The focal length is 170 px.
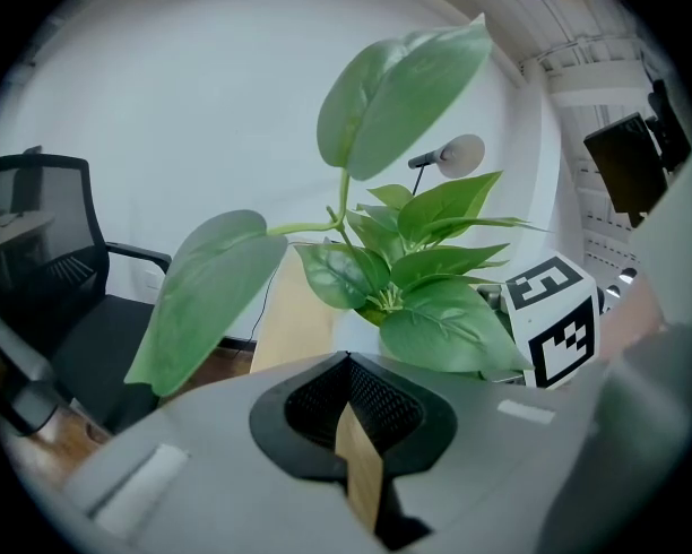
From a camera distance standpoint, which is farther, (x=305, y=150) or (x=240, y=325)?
(x=240, y=325)

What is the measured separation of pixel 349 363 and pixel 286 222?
0.71 metres

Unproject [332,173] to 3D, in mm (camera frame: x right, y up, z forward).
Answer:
(-55, 440, 656)

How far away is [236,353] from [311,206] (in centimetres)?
83.4

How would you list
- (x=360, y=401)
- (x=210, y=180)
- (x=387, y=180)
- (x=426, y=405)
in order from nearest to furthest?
(x=426, y=405), (x=360, y=401), (x=210, y=180), (x=387, y=180)

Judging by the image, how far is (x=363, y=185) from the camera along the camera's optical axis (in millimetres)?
707

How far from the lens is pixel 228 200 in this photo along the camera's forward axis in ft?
1.95

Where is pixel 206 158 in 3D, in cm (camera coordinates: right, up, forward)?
(-57.3, 48.4, 49.3)

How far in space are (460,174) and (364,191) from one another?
40.9cm

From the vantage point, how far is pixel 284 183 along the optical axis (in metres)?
0.62

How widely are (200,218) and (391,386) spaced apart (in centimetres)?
88.4

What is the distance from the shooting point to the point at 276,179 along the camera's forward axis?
0.61 m

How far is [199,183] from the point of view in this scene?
526mm

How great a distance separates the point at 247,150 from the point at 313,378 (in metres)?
0.81

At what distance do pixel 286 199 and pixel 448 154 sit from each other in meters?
0.62

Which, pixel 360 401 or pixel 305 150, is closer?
pixel 360 401

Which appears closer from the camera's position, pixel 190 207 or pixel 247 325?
pixel 190 207

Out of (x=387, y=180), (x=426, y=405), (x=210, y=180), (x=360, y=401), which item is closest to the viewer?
(x=426, y=405)

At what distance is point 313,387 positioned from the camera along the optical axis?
0.08 metres

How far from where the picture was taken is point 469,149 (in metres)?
0.36

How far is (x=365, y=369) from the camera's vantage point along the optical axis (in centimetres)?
8.8

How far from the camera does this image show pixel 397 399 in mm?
66

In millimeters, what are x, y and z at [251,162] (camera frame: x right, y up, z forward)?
(-380, 462, 555)
